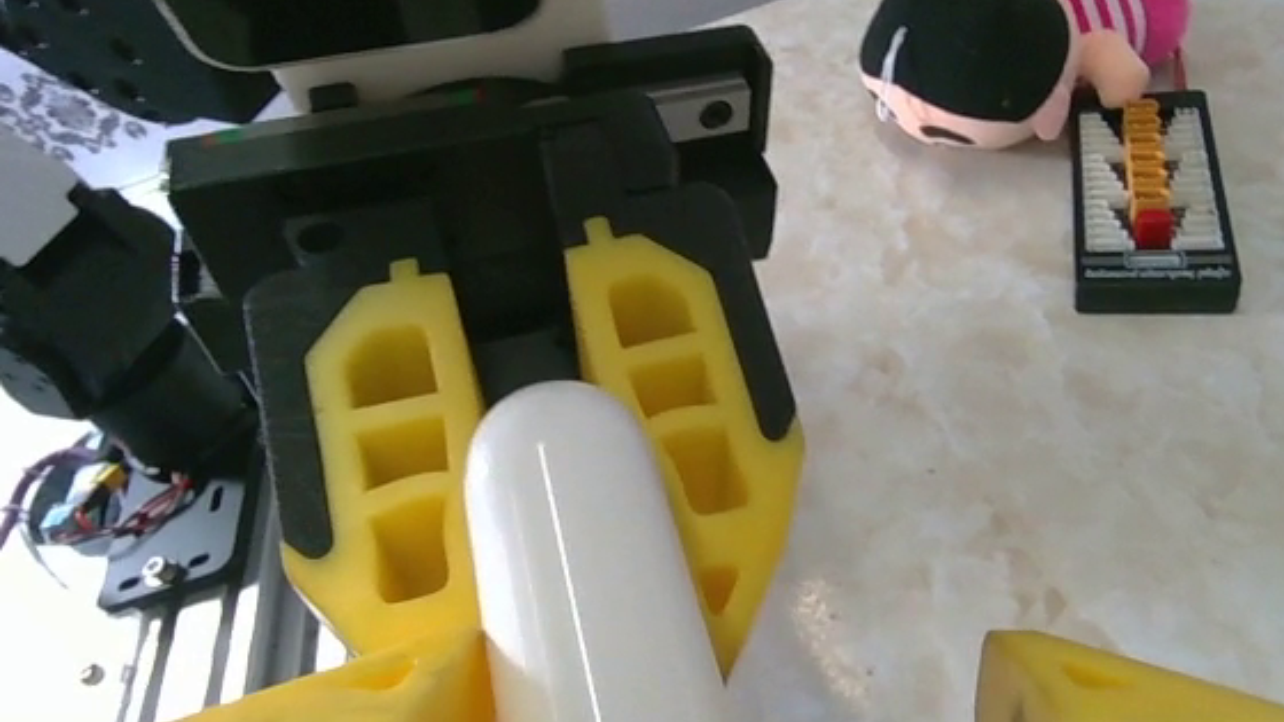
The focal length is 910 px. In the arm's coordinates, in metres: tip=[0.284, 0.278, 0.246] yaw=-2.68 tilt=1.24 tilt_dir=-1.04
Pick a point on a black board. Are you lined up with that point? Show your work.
Black board: pixel (1152, 202)
Spot straight below the gripper: (740, 678)
Gap right in the image ≈ 0.155 m
Gap up in the image ≈ 0.293 m
Image right, in the arm's axes = (cos(yaw), sin(yaw)) = (cos(-2.68), sin(-2.68)) = (-0.895, -0.445)
Image up, in the arm's axes = (-sin(yaw), cos(yaw)) = (0.445, -0.895)
Move = gap right × image right + gap up × image up = 0.155 × (-0.895, -0.445) + 0.293 × (0.445, -0.895) = (-0.008, -0.331) m
Goal = tip + move = (0.284, 0.278) + (-0.008, -0.331) = (0.276, -0.053) m
Distance to move = √((-0.008)² + (-0.331)²) = 0.331 m
Lined up (within 0.02 m)? 0.331 ≥ 0.02, so no
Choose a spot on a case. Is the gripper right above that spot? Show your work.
Case: pixel (599, 626)
Spot straight below the gripper: (740, 678)
Gap right in the image ≈ -0.010 m
Gap up in the image ≈ 0.000 m
Image right, in the arm's axes = (cos(yaw), sin(yaw)) = (cos(-2.68), sin(-2.68)) = (-0.895, -0.445)
Image up, in the arm's axes = (-sin(yaw), cos(yaw)) = (0.445, -0.895)
Move = gap right × image right + gap up × image up = -0.010 × (-0.895, -0.445) + 0.000 × (0.445, -0.895) = (0.009, 0.004) m
Goal = tip + move = (0.284, 0.278) + (0.009, 0.004) = (0.293, 0.282) m
Distance to move = √(0.009² + 0.004²) = 0.010 m
Lined up (within 0.02 m)? 0.010 < 0.02, so yes
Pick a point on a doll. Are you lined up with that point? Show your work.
Doll: pixel (1010, 40)
Spot straight below the gripper: (740, 678)
Gap right in the image ≈ 0.107 m
Gap up in the image ≈ 0.365 m
Image right, in the arm's axes = (cos(yaw), sin(yaw)) = (cos(-2.68), sin(-2.68)) = (-0.895, -0.445)
Image up, in the arm's axes = (-sin(yaw), cos(yaw)) = (0.445, -0.895)
Move = gap right × image right + gap up × image up = 0.107 × (-0.895, -0.445) + 0.365 × (0.445, -0.895) = (0.067, -0.374) m
Goal = tip + move = (0.284, 0.278) + (0.067, -0.374) = (0.351, -0.096) m
Distance to move = √(0.067² + (-0.374)²) = 0.380 m
Lined up (within 0.02 m)? 0.380 ≥ 0.02, so no
